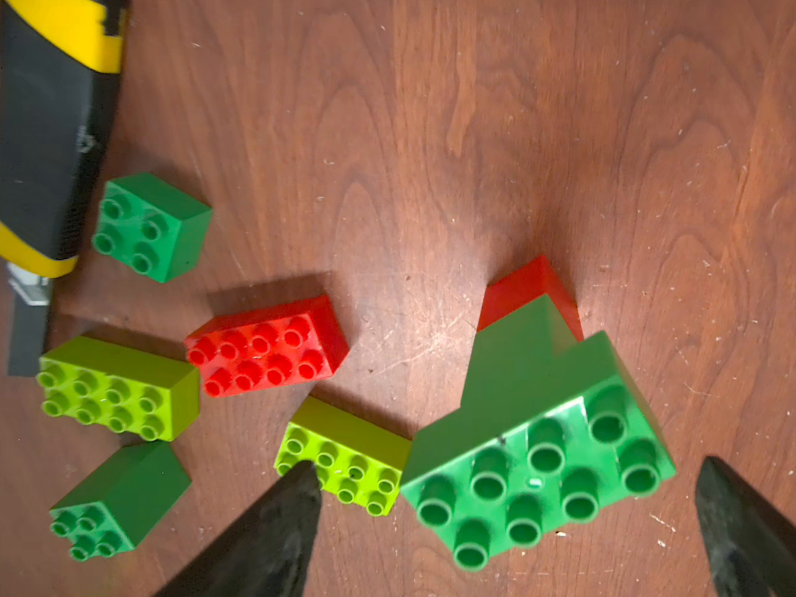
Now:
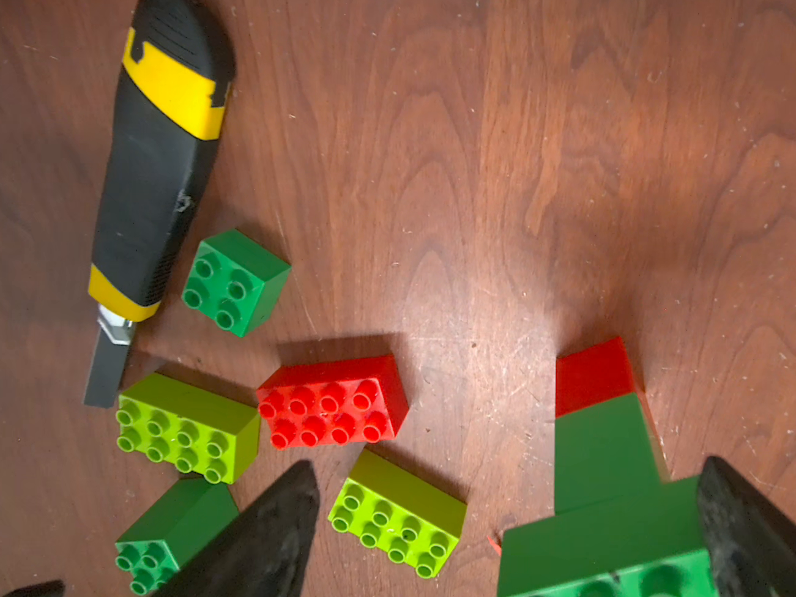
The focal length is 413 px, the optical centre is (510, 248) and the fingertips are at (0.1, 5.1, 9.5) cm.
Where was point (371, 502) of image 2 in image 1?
[315, 444]
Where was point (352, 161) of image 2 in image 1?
[264, 90]
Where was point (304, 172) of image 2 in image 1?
[215, 106]
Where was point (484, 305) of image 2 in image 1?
[415, 235]
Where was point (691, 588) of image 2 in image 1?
[574, 440]
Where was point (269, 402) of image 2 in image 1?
[199, 349]
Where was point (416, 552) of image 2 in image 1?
[367, 491]
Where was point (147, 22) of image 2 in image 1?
out of view
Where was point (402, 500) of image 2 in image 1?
[348, 440]
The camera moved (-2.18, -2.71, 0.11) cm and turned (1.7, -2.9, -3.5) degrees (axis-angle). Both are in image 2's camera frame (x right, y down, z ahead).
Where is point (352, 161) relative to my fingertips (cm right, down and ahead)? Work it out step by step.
Same point in image 1: (264, 90)
Lens distortion: small
Corrected for the turn = (264, 90) rotated by (-1.7, 2.9, 3.5) degrees = (303, 95)
Parallax in y = 95 - 161 = -66 px
Pixels from centre = 95 - 248 = -153 px
Depth = (focal length * move down - pixels from centre * move ahead) / parallax = (413 * (-2.71) - (-153) * 0.11) / (-66) = (-1119.23 - (-16.83)) / (-66) = -1102.4 / (-66) = 16.7 cm
Right of the camera ≈ -6.4 cm
Down from the camera ≈ -3.3 cm
Offset = (right, down, depth) - fingertips = (-6.4, -3.3, 16.7) - (0.1, 5.1, 9.5) = (-6.5, -8.4, 7.2) cm
Would the fingertips close on that exact spot? no
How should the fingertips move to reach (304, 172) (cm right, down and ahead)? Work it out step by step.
Same point in image 1: (215, 106)
Lens distortion: small
Corrected for the turn = (215, 106) rotated by (-1.7, 2.9, 3.5) degrees = (257, 108)
Parallax in y = 108 - 172 = -64 px
Pixels from centre = 108 - 248 = -140 px
Depth = (focal length * move down - pixels from centre * move ahead) / parallax = (413 * (-2.71) - (-140) * 0.11) / (-64) = (-1119.23 - (-15.4)) / (-64) = -1103.83 / (-64) = 17.2 cm
Right of the camera ≈ -8.6 cm
Down from the camera ≈ -2.9 cm
Offset = (right, down, depth) - fingertips = (-8.6, -2.9, 17.2) - (0.1, 5.1, 9.5) = (-8.7, -8.0, 7.7) cm
Would the fingertips close on that exact spot? no
